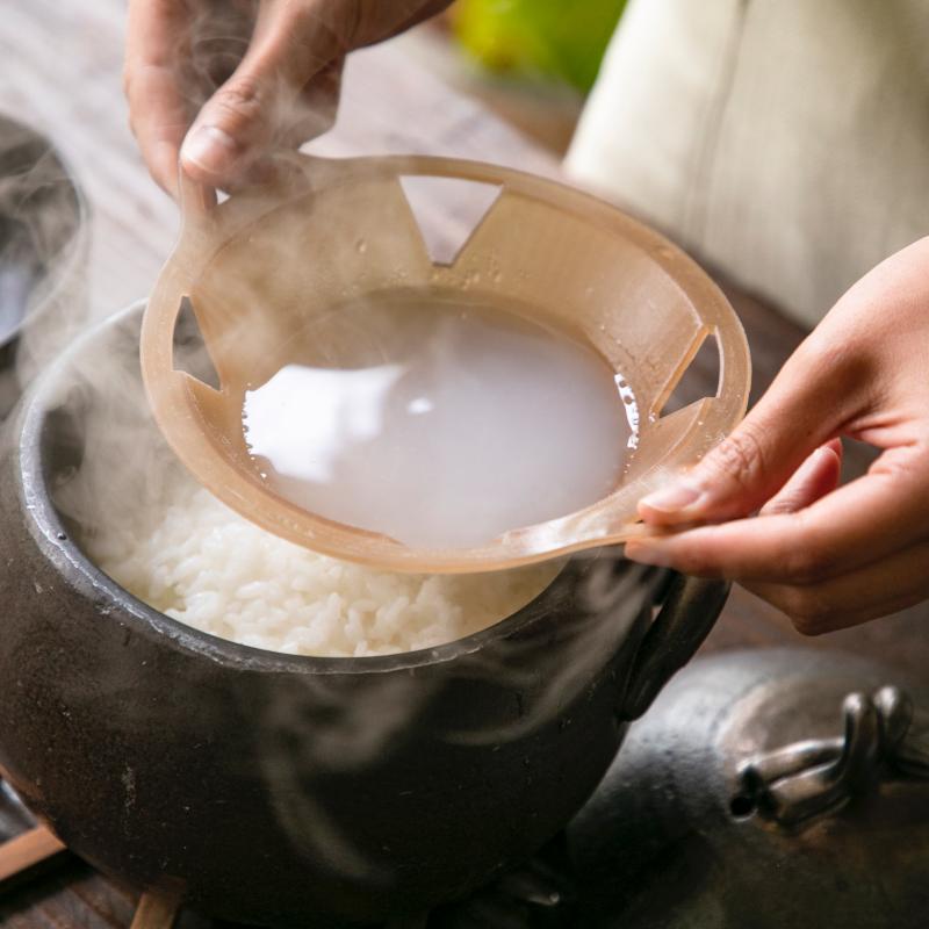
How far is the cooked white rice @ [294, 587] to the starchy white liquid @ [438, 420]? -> 2.5 in
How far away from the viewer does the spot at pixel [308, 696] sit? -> 18.8 in
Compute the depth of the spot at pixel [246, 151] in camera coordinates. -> 21.8 in
